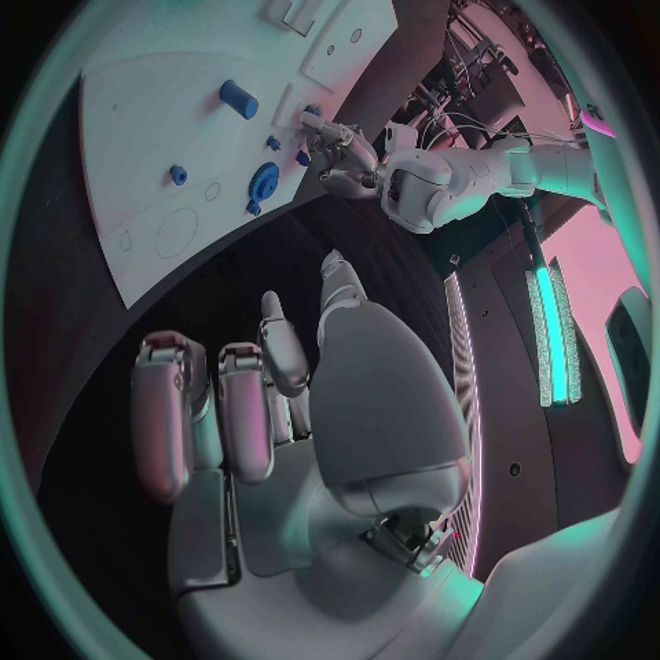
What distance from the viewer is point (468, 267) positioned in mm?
2065

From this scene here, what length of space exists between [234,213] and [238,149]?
103mm

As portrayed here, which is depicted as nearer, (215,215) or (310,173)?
(215,215)

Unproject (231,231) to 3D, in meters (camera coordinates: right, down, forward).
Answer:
(-0.175, -0.147, 0.302)

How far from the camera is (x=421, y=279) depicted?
1734 mm

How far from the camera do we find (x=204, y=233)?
224mm

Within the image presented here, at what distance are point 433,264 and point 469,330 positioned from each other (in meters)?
1.138

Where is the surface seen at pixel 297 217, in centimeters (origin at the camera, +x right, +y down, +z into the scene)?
(-13.2, -43.1, 82.0)

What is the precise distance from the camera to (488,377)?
3.678ft

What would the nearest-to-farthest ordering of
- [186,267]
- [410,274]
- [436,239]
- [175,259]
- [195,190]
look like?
[195,190] < [175,259] < [186,267] < [410,274] < [436,239]

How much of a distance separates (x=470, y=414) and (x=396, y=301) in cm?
93.1

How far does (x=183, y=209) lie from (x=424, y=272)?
7.282ft

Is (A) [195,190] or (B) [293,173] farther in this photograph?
(B) [293,173]

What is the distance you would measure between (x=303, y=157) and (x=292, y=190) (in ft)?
0.322

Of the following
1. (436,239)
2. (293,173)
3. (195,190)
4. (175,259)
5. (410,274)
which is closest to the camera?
(195,190)

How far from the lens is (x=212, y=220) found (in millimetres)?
223

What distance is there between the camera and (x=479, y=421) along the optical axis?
101.8 cm

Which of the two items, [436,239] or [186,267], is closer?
[186,267]

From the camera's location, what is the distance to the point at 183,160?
0.113 meters

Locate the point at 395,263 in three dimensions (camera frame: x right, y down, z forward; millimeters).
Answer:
(581, -443, 1430)

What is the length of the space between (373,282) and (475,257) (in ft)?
6.974

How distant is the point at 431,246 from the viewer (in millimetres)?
2296

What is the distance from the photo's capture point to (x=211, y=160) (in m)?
0.145
